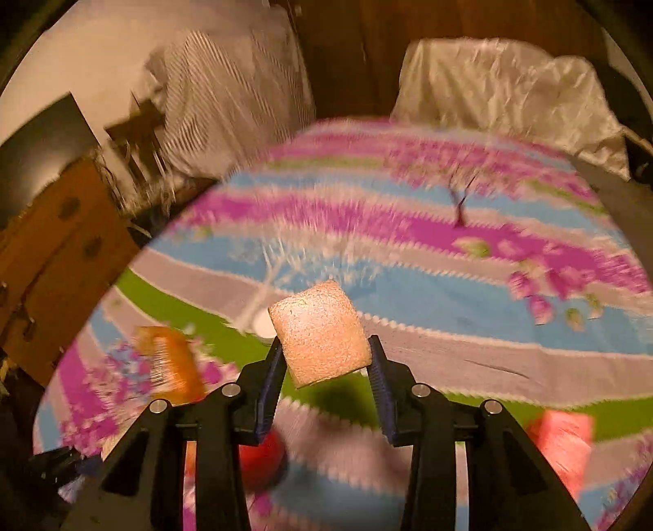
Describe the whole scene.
A black gripper is holding or hovering around a small tan, block-shaped item above a table covered with a colourful striped, floral cloth. A round red object, an orange item and a pinkish-red block are also on the table. Chairs draped with pale covers and a wooden piece of furniture with drawers stand in the background.

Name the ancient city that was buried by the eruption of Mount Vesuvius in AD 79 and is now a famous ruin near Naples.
Pompeii

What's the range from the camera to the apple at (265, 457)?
13.0 centimetres

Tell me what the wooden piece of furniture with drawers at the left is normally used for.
Storing belongings

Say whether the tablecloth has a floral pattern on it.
Yes, it does

